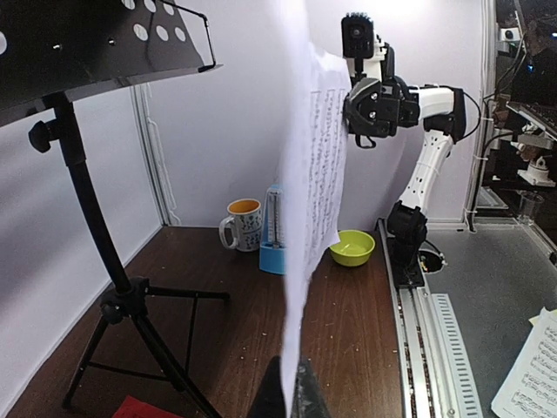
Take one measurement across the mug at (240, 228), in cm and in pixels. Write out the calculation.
Physical size: about 13.8 cm
Opposite edges: (240, 199), (240, 251)
Size in pixels = 251 - 199 = 52 px
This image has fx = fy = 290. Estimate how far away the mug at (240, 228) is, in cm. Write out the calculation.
Distance from the camera = focal length * physical size / size in pixels = 290 * 13.8 / 52 = 77.0 cm
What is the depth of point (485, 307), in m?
0.505
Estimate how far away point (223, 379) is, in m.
0.439
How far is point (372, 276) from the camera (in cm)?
65.1
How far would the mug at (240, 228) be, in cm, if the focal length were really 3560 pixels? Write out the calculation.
Distance from the camera = focal length * physical size / size in pixels = 3560 * 13.8 / 52 = 944.8 cm
